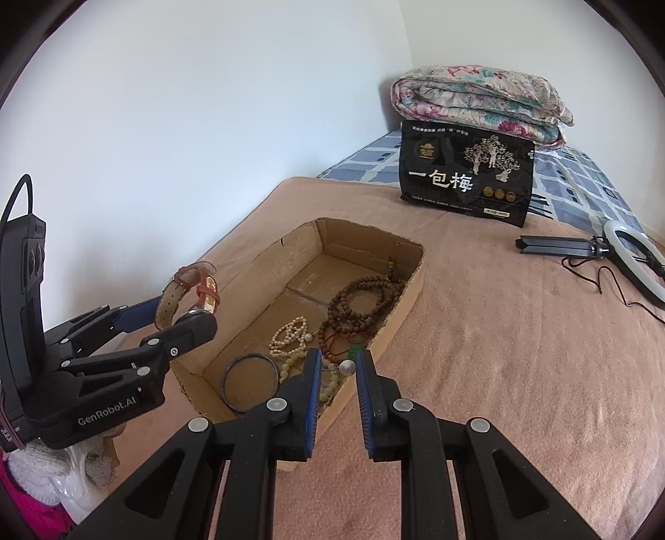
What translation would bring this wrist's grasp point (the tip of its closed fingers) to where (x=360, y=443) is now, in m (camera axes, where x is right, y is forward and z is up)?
(0.021, 0.064, -0.098)

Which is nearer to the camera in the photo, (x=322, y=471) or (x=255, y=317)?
(x=322, y=471)

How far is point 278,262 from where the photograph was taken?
1.069 ft

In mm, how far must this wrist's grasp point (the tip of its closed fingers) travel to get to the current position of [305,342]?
152

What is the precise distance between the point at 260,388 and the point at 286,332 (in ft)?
0.236

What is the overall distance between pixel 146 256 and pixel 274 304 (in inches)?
10.81

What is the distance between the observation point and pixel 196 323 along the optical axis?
5.62 inches

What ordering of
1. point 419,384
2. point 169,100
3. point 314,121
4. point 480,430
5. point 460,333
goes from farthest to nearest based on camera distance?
point 314,121 > point 169,100 > point 460,333 > point 419,384 > point 480,430

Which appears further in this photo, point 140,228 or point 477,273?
point 140,228

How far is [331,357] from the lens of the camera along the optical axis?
25.5 cm

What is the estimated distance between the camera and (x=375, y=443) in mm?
62

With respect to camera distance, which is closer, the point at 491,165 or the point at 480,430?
the point at 480,430

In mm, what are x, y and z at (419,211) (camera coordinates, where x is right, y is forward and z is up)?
(151, 423, 137)

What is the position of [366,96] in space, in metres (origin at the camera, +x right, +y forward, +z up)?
(0.119, 0.748, 0.712)

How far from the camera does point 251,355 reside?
0.269 m

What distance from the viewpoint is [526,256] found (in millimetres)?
301

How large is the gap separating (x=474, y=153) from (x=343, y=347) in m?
0.365

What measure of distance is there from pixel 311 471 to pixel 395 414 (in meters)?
0.169

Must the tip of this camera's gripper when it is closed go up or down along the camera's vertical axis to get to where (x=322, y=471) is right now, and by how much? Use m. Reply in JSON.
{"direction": "down", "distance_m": 0.121}

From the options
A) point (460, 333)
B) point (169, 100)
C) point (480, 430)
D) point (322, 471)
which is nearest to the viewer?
point (480, 430)

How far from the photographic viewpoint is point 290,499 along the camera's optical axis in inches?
6.43

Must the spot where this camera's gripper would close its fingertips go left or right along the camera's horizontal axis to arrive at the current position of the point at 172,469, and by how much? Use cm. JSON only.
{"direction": "left", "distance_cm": 4.5}

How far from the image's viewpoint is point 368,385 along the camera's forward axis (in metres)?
0.085

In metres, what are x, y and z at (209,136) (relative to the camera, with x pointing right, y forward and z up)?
(-0.243, 0.389, 0.295)

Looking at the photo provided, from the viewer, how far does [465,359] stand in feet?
0.741

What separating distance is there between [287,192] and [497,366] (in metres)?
0.520

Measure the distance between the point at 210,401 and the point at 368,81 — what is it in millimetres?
1060
